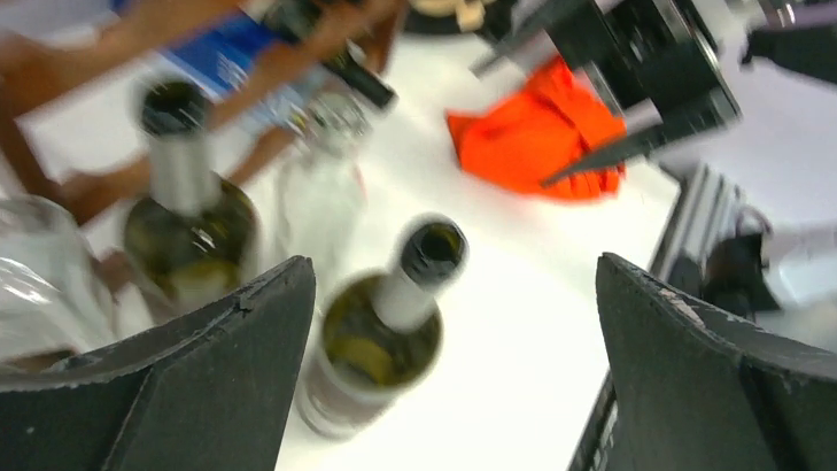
the wine bottle at (376,354) L/R: Left
sideways alignment to the wine rack at (21,72): 0.205 m left
fingertip plane to the wine bottle at (376,354): 0.028 m
